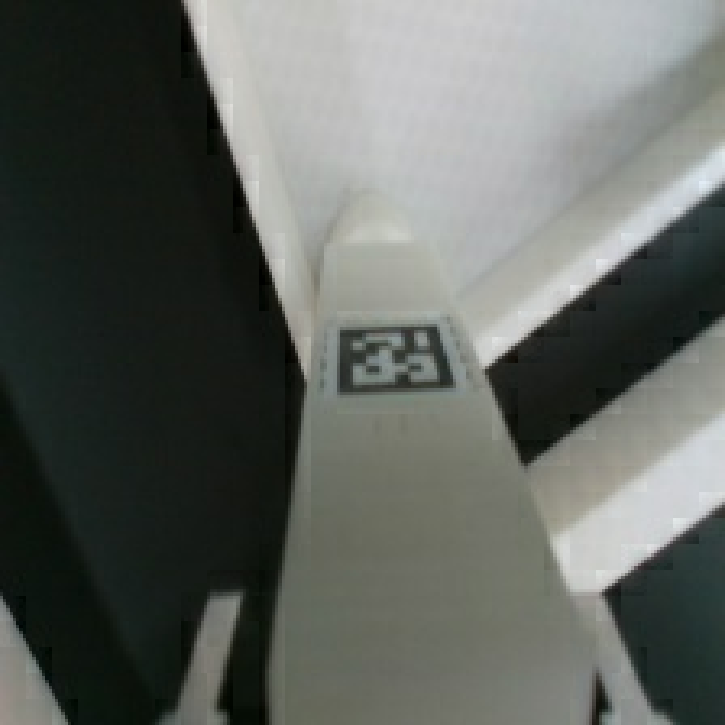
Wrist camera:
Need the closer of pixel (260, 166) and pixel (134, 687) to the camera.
pixel (260, 166)
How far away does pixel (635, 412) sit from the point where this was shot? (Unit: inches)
7.5
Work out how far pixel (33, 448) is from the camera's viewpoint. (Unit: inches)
7.6
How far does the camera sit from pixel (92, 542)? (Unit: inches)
8.0
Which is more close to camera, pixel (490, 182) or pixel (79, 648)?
pixel (490, 182)
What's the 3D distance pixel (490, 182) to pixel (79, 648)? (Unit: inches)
7.7
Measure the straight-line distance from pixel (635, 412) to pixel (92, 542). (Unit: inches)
8.3
